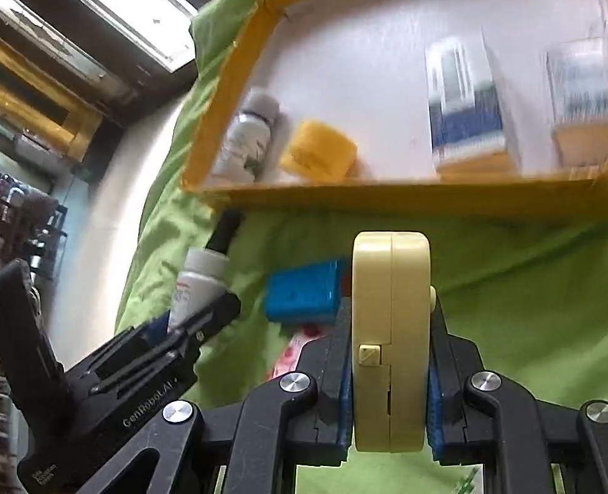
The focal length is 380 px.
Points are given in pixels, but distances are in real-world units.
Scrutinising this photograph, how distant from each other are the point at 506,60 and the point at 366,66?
0.107m

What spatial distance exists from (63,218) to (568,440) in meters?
3.722

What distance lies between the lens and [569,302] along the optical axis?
0.134m

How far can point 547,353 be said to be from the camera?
135 millimetres

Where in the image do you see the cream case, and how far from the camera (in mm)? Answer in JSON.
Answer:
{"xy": [390, 340], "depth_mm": 86}

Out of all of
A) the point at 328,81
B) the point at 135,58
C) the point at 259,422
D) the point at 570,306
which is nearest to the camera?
the point at 259,422

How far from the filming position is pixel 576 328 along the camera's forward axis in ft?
0.419

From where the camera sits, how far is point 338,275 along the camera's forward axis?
0.206 m

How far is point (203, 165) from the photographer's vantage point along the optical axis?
31.4 centimetres

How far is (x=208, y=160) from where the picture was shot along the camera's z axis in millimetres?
317

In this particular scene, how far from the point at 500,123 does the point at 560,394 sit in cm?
11.8

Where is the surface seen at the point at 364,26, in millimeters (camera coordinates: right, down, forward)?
(43, -179, 272)

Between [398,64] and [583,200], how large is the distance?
0.549ft

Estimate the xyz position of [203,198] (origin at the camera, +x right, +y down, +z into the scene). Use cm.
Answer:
(-8.0, -3.7, 29.3)

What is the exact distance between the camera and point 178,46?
158.2 cm

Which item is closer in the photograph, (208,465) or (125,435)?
(208,465)

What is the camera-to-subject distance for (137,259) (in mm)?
394

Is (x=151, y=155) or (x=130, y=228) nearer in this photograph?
(x=130, y=228)
